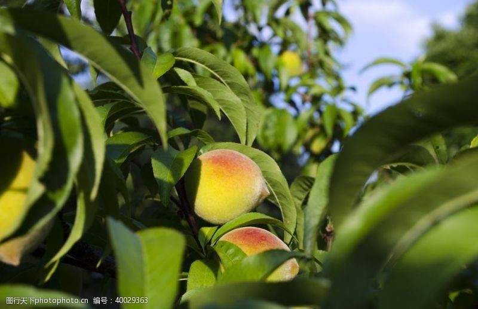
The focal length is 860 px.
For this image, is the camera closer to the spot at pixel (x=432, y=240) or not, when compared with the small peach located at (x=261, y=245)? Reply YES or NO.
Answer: YES
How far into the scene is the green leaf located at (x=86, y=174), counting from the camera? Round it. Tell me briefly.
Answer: Looks like 50 centimeters.
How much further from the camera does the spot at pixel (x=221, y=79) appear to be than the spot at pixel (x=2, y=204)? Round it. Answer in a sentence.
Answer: I'd say 28 centimeters.
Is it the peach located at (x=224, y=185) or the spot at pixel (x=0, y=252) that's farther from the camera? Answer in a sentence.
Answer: The peach located at (x=224, y=185) sits farther back.
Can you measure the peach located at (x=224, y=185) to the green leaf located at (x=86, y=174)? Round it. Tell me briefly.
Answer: Roughly 23 centimeters.
